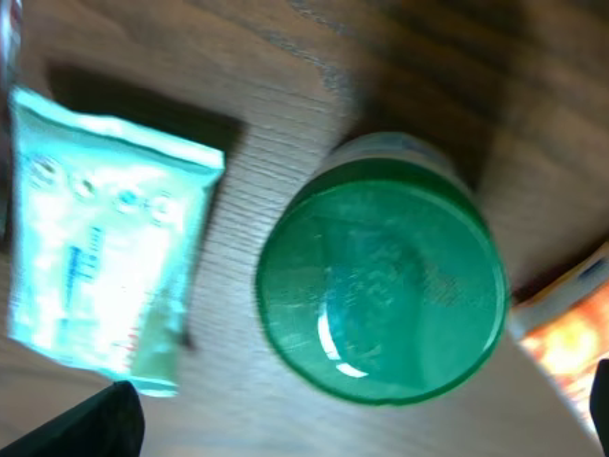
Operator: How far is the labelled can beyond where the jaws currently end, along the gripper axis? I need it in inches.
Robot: 0.8 in.
